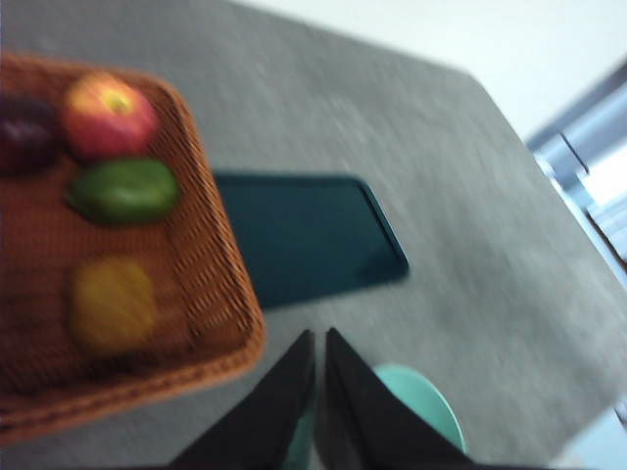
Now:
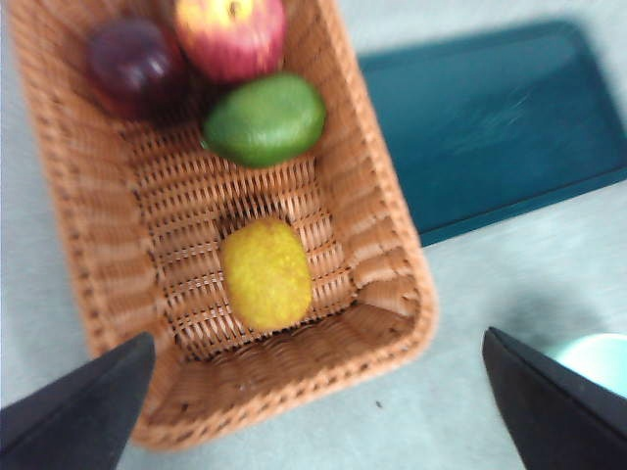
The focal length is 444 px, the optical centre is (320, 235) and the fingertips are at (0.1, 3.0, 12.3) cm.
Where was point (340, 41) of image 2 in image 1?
[195, 141]
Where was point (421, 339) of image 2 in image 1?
[251, 357]
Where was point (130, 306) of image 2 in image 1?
out of view
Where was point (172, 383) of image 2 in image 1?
out of view
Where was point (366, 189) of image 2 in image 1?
[209, 245]
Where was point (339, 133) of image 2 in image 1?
[189, 205]
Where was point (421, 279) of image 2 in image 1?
[253, 309]
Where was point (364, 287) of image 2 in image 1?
[202, 333]
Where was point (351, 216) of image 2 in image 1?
[194, 272]
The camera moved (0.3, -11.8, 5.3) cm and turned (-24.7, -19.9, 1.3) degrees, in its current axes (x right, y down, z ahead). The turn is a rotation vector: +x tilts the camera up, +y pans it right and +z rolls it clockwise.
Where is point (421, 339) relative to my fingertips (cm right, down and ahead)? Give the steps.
Same point in image 1: (251, 357)
Lens distortion: small
Corrected for the turn = (251, 357) rotated by (24.7, 19.9, -1.3) degrees = (410, 160)
Parallax in y = 160 - 339 = -179 px
Pixels from centre = 160 - 235 = -75 px
Depth = (focal length * move down - pixels from centre * move ahead) / parallax = (444 * (-11.8) - (-75) * 5.3) / (-179) = (-5239.2 - (-397.5)) / (-179) = -4841.7 / (-179) = 27.0 cm
Right of the camera = (x - centre x) * depth / focal length = (421 - 320) * 27.0 / 444 = 6.1 cm
Down from the camera = (y - centre y) * depth / focal length = (339 - 235) * 27.0 / 444 = 6.3 cm
From the fingertips = (right, down, depth) - fingertips = (6.1, 6.3, 27.0) - (0.1, 3.0, 12.3) = (6.0, 3.3, 14.7) cm
If I closed now, would that point be between the fingertips? no
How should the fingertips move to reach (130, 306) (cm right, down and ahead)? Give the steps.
Same point in image 1: out of view, so can't triangulate
Depth ~ 26.6 cm
Right of the camera = (x - centre x) * depth / focal length = (130 - 320) * 26.6 / 444 = -11.4 cm
Down from the camera = (y - centre y) * depth / focal length = (306 - 235) * 26.6 / 444 = 4.3 cm
From the fingertips = (right, down, depth) - fingertips = (-11.4, 4.3, 26.6) - (0.1, 3.0, 12.3) = (-11.5, 1.3, 14.3) cm
If I closed now, would that point be between the fingertips? no
